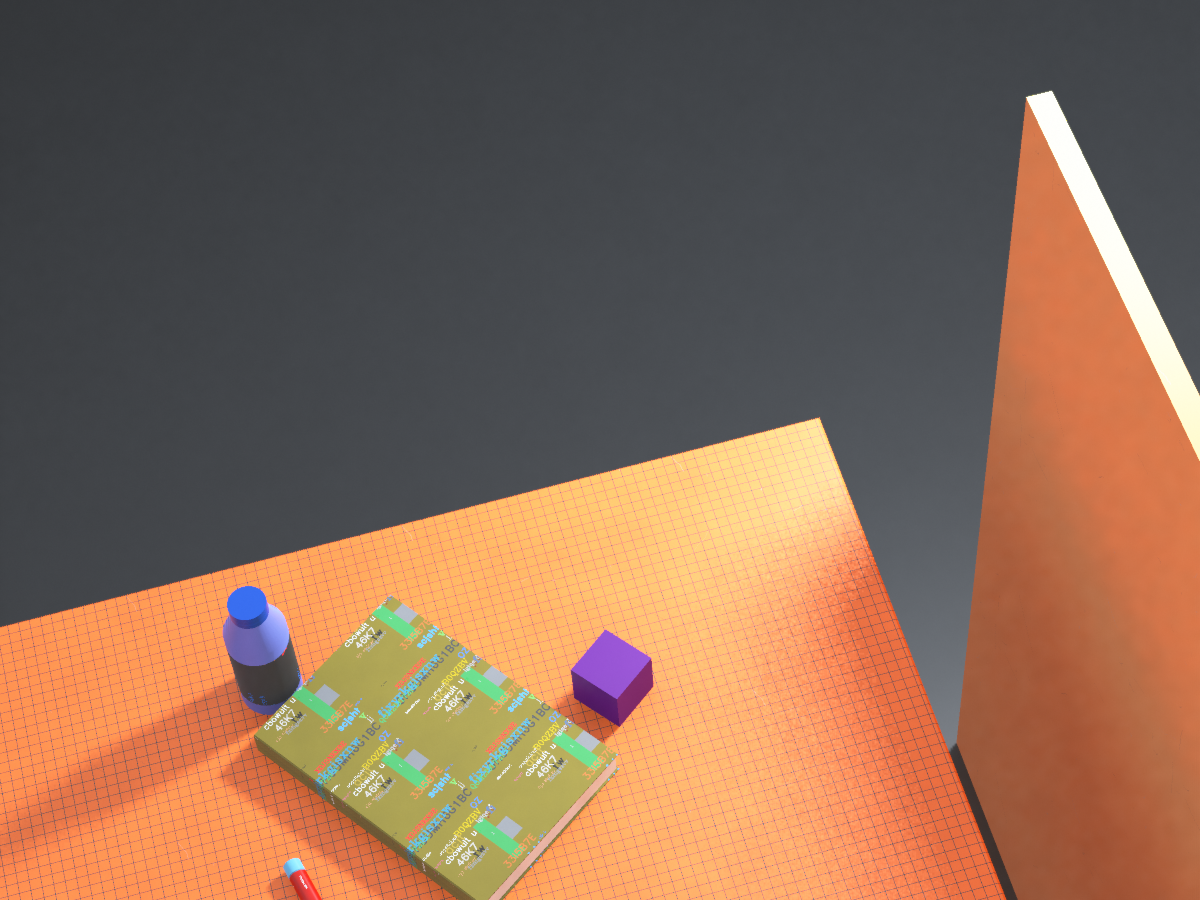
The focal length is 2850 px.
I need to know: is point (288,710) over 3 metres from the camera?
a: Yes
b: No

b

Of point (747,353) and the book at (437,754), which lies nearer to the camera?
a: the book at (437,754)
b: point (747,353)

a

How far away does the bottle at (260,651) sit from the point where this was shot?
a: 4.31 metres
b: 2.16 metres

b

